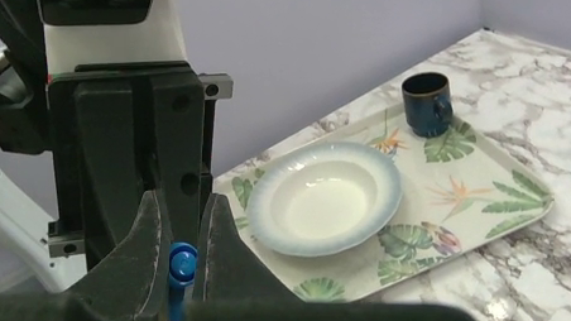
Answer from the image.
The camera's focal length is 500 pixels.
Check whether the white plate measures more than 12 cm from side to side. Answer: Yes
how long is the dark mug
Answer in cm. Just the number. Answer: 9.3
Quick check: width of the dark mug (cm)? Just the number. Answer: 6.1
